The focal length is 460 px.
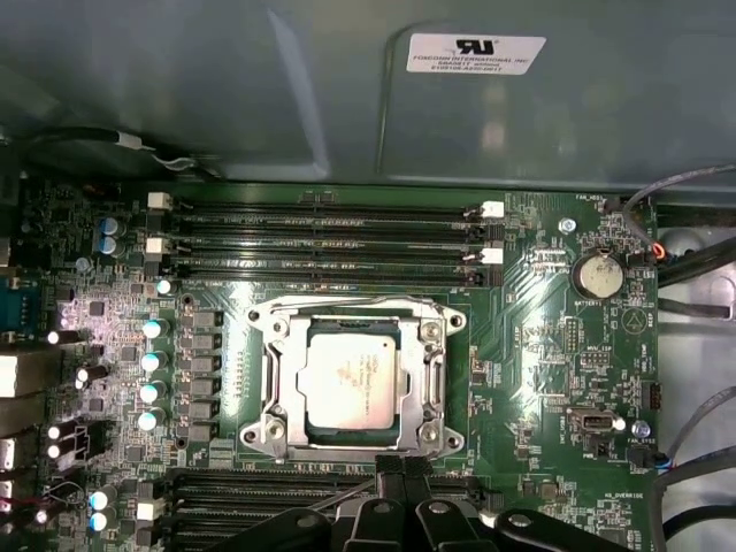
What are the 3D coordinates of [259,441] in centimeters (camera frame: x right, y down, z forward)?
(-5.0, 7.3, 20.8)

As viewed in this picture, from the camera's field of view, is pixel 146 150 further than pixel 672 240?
No

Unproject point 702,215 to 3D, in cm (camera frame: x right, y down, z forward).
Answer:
(17.1, -3.4, 23.0)

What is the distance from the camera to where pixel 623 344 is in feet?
0.699

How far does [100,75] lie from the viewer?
0.128 m

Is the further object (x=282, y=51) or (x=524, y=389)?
(x=524, y=389)

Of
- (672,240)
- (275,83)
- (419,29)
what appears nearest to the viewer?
(419,29)

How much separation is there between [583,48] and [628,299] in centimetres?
14.7

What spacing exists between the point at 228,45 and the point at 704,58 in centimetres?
11.3

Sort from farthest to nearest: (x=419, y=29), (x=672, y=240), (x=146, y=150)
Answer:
(x=672, y=240), (x=146, y=150), (x=419, y=29)

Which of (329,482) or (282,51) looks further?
(329,482)

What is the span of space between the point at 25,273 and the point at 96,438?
0.084m

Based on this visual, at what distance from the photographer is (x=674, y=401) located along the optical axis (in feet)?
0.738

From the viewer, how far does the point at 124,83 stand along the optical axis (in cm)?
13.2

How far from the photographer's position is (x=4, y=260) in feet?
0.619

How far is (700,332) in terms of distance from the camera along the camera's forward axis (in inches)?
8.97

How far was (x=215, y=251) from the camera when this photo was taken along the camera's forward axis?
21.2 centimetres

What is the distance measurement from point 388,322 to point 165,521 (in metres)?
0.132

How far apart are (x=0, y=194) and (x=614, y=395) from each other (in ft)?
0.898

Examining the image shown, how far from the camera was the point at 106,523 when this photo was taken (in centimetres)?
20.1

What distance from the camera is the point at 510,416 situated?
0.692 ft

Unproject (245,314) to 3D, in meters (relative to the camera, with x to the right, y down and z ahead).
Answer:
(-0.057, 0.015, 0.212)

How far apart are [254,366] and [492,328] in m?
0.112
